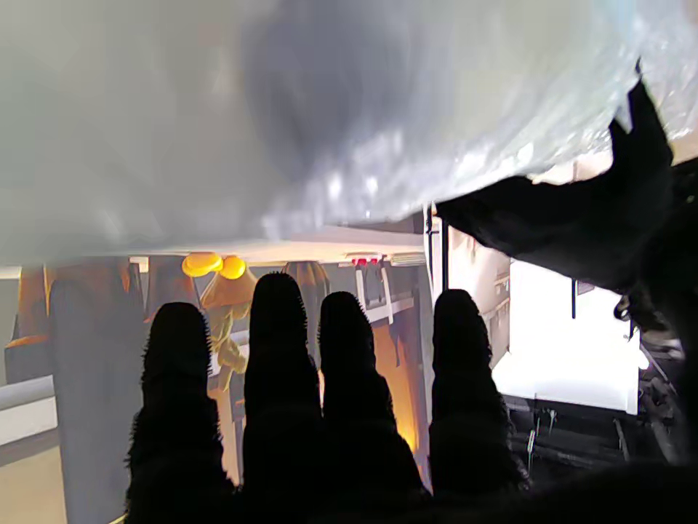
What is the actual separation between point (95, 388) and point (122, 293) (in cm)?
9.3

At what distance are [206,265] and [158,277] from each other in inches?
2.58

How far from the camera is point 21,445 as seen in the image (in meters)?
0.332

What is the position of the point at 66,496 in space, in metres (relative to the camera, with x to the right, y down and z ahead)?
(-0.251, 0.209, 0.356)

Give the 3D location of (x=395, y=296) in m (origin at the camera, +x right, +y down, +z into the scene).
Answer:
(0.114, 0.083, 0.960)

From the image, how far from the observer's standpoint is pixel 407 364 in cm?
100.0

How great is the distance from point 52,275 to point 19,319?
0.146 feet

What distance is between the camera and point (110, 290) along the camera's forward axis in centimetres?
40.0

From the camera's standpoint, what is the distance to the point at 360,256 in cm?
82.1

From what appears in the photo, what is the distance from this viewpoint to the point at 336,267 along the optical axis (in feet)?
2.422

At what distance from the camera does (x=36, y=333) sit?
1.139 feet

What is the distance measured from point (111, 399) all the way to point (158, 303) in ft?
0.343

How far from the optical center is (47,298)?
0.356 metres

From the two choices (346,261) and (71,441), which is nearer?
(71,441)

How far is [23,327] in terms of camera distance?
1.115ft

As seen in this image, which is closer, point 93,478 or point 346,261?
point 93,478

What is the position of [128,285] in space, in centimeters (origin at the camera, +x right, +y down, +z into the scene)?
(-22.8, 2.4, 41.6)

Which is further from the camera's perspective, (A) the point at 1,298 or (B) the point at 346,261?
(B) the point at 346,261

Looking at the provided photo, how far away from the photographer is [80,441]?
1.208 feet

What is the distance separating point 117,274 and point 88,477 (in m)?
0.190
